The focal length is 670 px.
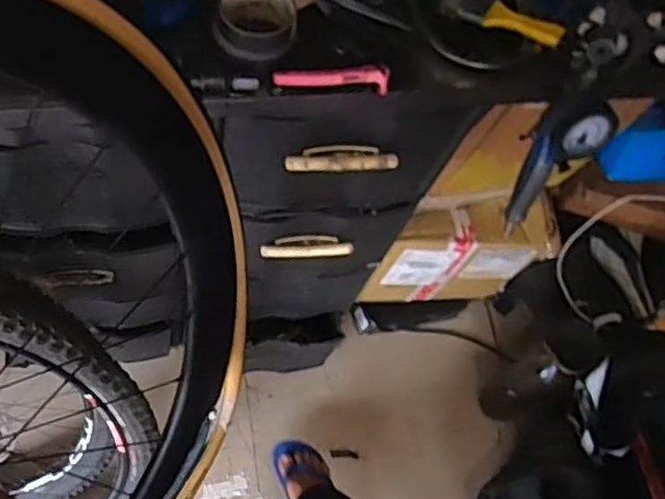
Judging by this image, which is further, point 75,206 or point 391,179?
point 391,179

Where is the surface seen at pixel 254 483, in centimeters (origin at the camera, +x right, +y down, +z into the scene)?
(-16.8, 50.1, 137.1)

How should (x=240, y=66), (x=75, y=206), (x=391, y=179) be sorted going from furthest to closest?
(x=391, y=179) → (x=75, y=206) → (x=240, y=66)

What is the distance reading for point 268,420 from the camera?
1435 millimetres

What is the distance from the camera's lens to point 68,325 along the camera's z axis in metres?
0.894

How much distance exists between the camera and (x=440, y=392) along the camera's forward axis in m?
1.592

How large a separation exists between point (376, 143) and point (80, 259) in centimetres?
44.1

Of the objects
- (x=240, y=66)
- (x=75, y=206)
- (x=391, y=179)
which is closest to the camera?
(x=240, y=66)

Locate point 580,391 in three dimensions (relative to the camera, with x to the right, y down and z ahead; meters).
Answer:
(0.433, 0.270, 1.319)

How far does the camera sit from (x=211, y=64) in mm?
736

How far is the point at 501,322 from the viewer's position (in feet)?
5.549

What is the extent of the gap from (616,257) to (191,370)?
1042 millimetres

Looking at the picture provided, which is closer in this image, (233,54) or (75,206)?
(233,54)

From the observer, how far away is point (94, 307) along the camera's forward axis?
3.859ft

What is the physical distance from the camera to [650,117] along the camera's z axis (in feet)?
4.112

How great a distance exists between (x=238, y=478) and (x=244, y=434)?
3.80 inches

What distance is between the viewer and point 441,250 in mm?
1248

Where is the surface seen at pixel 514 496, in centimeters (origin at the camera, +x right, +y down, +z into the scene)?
(35.0, 50.3, 139.2)

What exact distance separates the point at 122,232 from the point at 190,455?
383mm

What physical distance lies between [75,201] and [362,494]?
89.5cm

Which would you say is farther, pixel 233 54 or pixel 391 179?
pixel 391 179

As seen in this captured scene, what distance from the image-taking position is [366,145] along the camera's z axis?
897 millimetres

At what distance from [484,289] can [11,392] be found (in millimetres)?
1011
